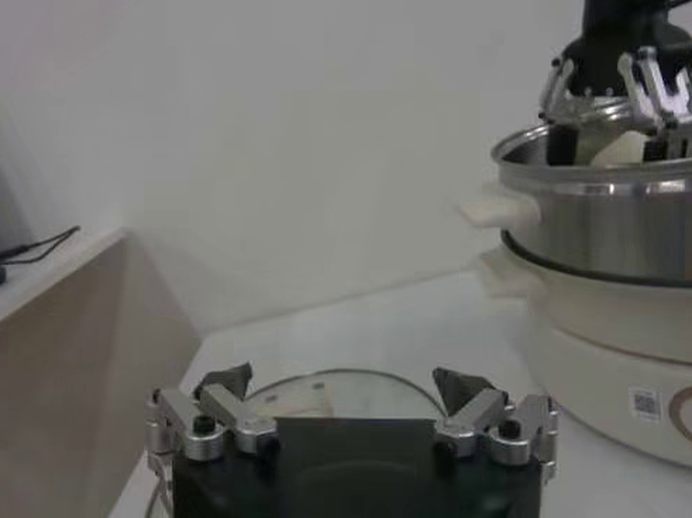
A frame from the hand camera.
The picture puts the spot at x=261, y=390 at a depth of 54 centimetres.
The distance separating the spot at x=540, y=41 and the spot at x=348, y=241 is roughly 36 centimetres.
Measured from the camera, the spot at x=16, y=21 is 60 centimetres away.
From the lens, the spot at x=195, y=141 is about 65 centimetres away.
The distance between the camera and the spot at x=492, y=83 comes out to 62 centimetres.
